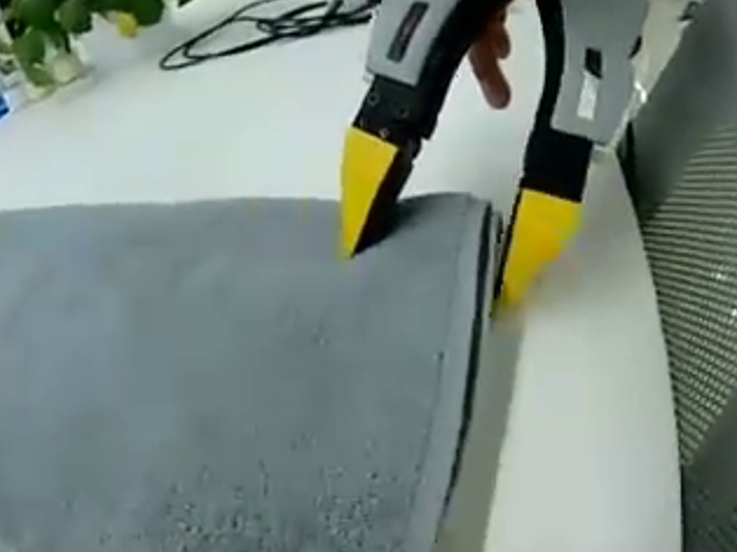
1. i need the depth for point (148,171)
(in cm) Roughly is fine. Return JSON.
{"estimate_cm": 32}
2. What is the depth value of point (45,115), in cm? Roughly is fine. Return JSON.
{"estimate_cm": 56}
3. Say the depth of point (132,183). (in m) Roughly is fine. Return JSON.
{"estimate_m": 0.31}
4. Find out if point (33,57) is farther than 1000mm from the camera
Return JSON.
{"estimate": false}
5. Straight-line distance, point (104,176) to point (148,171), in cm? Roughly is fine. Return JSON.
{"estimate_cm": 5}
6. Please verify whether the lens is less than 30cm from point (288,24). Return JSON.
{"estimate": false}
